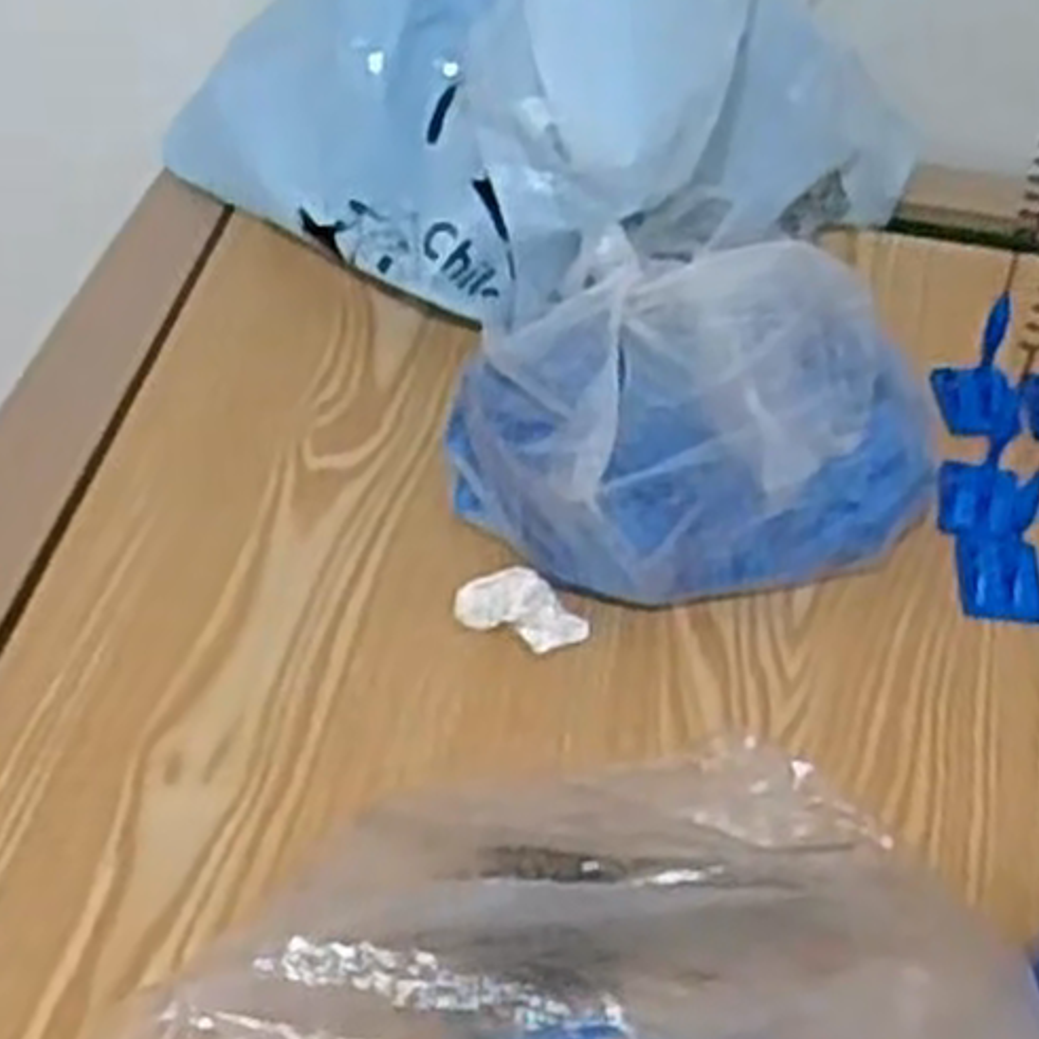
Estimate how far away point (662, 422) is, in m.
0.640
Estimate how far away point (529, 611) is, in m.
0.652
